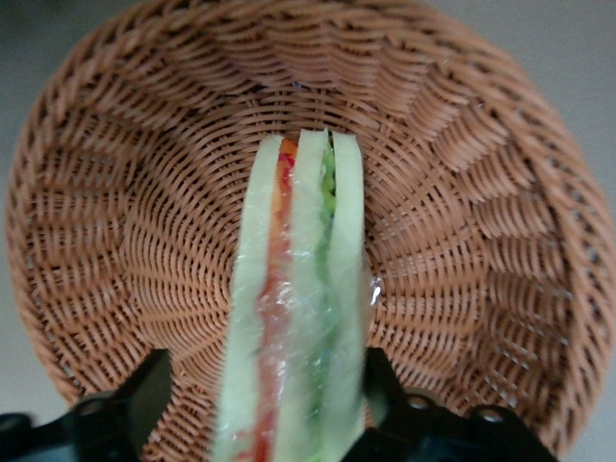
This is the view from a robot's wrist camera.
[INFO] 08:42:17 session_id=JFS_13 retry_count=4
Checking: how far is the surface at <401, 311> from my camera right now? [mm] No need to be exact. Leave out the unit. 208
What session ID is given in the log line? JFS_13
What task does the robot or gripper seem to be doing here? It seems to be picking up or placing a wrapped item of food at a round container.
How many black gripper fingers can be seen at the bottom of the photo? Two black gripper fingers can be seen.
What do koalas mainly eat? Koalas mainly eat eucalyptus leaves.
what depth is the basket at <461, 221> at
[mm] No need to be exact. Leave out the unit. 186
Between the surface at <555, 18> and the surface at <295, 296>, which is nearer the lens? surface at <295, 296>
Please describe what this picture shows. A wrapped sandwich with red and green fillings lies between two black gripper fingers, over a round brown wicker basket on a pale grey surface.
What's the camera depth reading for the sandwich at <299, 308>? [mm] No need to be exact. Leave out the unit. 131
